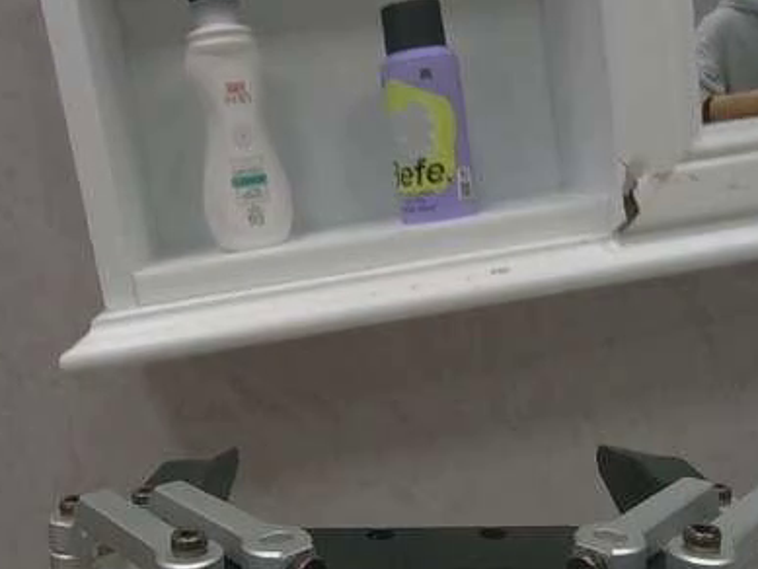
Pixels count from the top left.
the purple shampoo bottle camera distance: 16 inches.
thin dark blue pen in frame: N.
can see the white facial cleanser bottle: Y.
